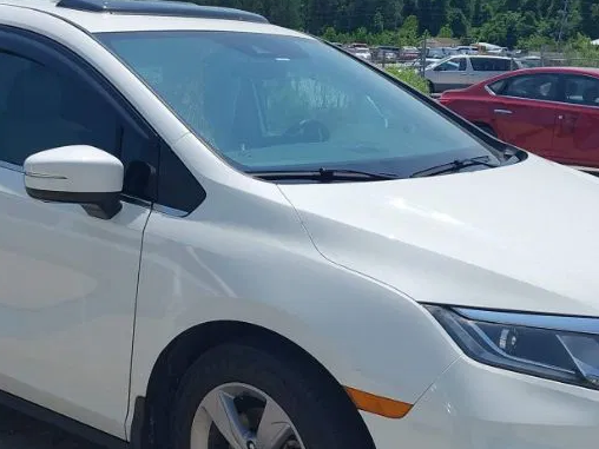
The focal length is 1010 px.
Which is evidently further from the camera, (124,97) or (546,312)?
(124,97)

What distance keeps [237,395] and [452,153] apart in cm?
143

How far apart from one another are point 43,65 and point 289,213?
1318 mm

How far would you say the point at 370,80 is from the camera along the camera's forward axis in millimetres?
4511

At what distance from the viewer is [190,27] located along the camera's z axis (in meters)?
4.13

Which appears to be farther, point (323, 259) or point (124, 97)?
point (124, 97)

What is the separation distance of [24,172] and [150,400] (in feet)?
3.12

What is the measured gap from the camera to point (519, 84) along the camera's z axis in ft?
48.2

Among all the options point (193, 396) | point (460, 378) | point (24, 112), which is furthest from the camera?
point (24, 112)

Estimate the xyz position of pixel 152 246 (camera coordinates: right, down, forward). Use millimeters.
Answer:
(-483, 73, 3284)

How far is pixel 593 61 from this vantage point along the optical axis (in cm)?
3796

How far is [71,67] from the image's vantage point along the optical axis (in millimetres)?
3695

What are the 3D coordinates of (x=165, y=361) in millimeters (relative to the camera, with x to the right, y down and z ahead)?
(-446, 456, 3322)

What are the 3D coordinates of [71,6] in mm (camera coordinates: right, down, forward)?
(-948, -907, 4132)

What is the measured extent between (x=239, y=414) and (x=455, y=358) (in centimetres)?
79

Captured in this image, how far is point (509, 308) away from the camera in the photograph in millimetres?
2822

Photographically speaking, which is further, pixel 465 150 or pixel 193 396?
pixel 465 150

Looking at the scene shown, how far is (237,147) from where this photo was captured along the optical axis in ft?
11.4

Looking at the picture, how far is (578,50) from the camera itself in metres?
63.2

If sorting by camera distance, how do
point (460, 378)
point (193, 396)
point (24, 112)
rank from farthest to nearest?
point (24, 112) > point (193, 396) > point (460, 378)

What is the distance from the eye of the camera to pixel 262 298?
9.85ft

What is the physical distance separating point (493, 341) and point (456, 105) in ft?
41.7

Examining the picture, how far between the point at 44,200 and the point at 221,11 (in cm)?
167
